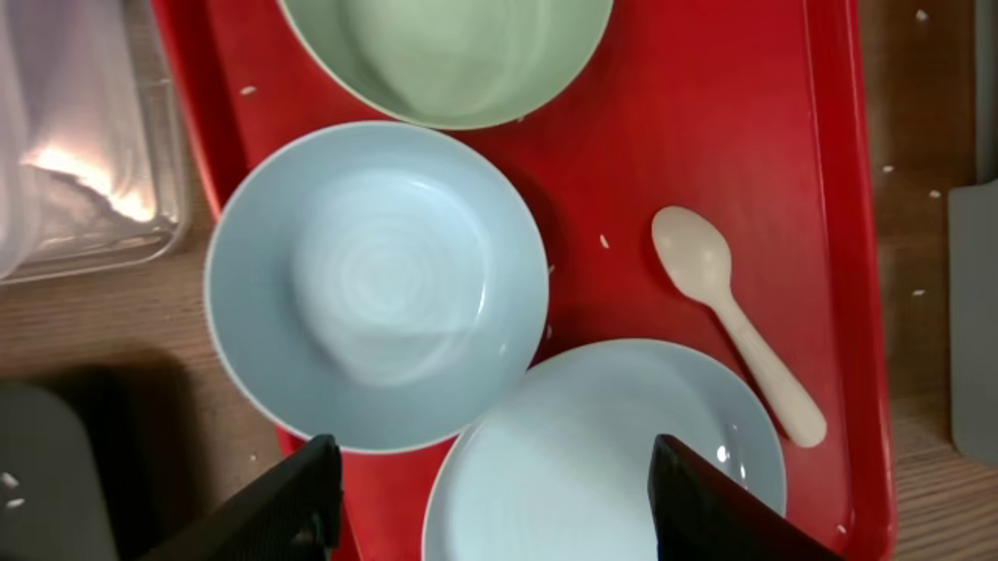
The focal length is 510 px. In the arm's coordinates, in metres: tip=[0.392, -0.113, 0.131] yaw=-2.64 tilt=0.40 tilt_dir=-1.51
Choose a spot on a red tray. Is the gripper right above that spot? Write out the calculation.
Red tray: pixel (705, 122)
Spot straight below the gripper: (443, 325)
Gap right in the picture ≈ 0.126 m
Gap up in the picture ≈ 0.097 m
Picture right, in the arm's axes = (cos(yaw), sin(yaw)) = (cos(-2.64), sin(-2.64)) = (-0.877, -0.481)
Picture up, in the arm's axes = (-sin(yaw), cos(yaw)) = (0.481, -0.877)
Move = gap right × picture right + gap up × picture up = 0.126 × (-0.877, -0.481) + 0.097 × (0.481, -0.877) = (-0.064, -0.146) m
New position = tip + move = (0.392, -0.113) + (-0.064, -0.146) = (0.328, -0.259) m
Distance to move = √((-0.064)² + (-0.146)²) = 0.159 m
Lined up (within 0.02 m)? 0.159 ≥ 0.02, so no
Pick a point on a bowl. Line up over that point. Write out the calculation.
Bowl: pixel (376, 271)
Spot straight below the gripper: (443, 325)
Gap right in the picture ≈ -0.029 m
Gap up in the picture ≈ 0.025 m
Picture right, in the arm's axes = (cos(yaw), sin(yaw)) = (cos(-2.64), sin(-2.64)) = (-0.877, -0.481)
Picture up, in the arm's axes = (-sin(yaw), cos(yaw)) = (0.481, -0.877)
Move = gap right × picture right + gap up × picture up = -0.029 × (-0.877, -0.481) + 0.025 × (0.481, -0.877) = (0.037, -0.008) m
New position = tip + move = (0.392, -0.113) + (0.037, -0.008) = (0.429, -0.121) m
Distance to move = √(0.037² + (-0.008)²) = 0.038 m
Already lined up (within 0.02 m)? 0.038 ≥ 0.02, so no
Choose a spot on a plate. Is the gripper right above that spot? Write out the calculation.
Plate: pixel (538, 497)
Spot straight below the gripper: (443, 325)
Gap right in the picture ≈ 0.048 m
Gap up in the picture ≈ -0.089 m
Picture right, in the arm's axes = (cos(yaw), sin(yaw)) = (cos(-2.64), sin(-2.64)) = (-0.877, -0.481)
Picture up, in the arm's axes = (-sin(yaw), cos(yaw)) = (0.481, -0.877)
Move = gap right × picture right + gap up × picture up = 0.048 × (-0.877, -0.481) + (-0.089) × (0.481, -0.877) = (-0.085, 0.055) m
New position = tip + move = (0.392, -0.113) + (-0.085, 0.055) = (0.307, -0.058) m
Distance to move = √((-0.085)² + 0.055²) = 0.101 m
Lined up (within 0.02 m)? 0.101 ≥ 0.02, so no
